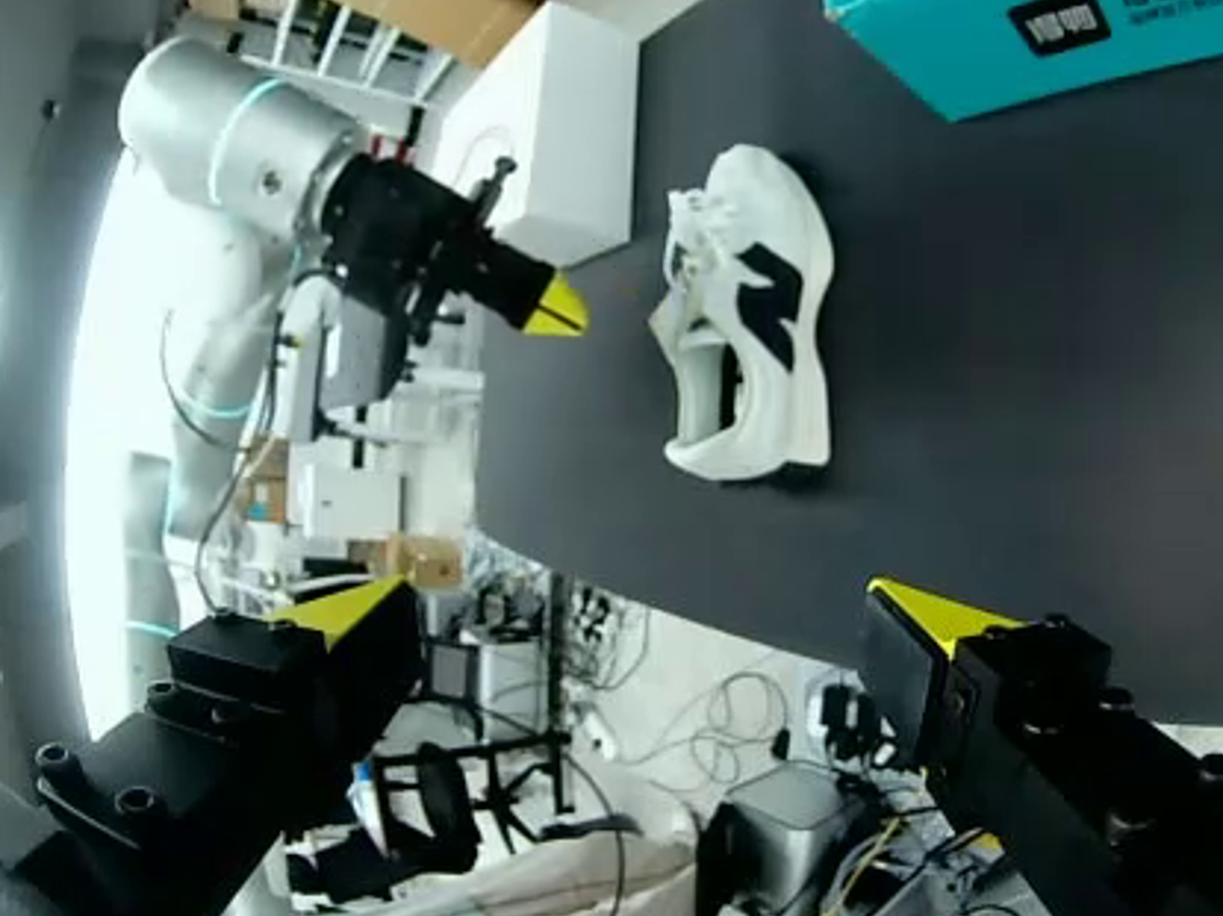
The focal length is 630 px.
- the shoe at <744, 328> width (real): 13 cm.
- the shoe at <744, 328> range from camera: 45 cm.
